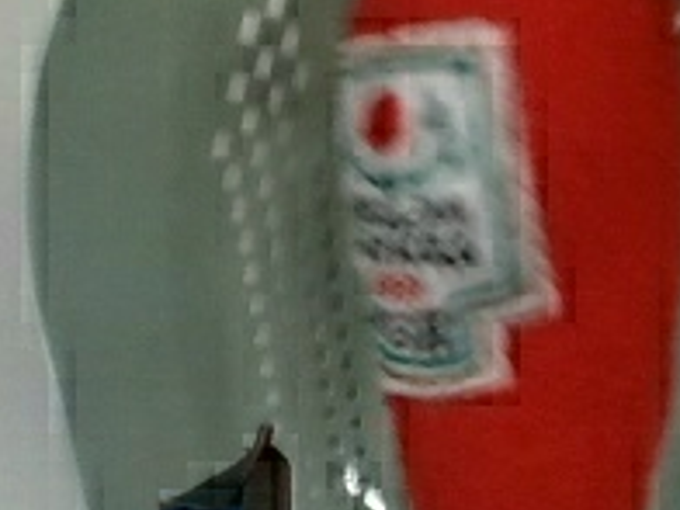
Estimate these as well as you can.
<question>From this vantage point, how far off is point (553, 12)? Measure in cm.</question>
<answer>20.6 centimetres</answer>
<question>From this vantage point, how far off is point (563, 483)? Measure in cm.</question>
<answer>22.2 centimetres</answer>
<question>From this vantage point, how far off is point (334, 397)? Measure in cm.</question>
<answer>25.2 centimetres</answer>
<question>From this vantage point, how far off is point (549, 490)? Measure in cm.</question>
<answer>22.2 centimetres</answer>
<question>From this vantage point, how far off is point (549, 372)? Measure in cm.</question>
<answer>21.8 centimetres</answer>
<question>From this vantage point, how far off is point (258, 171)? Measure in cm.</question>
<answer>24.5 centimetres</answer>
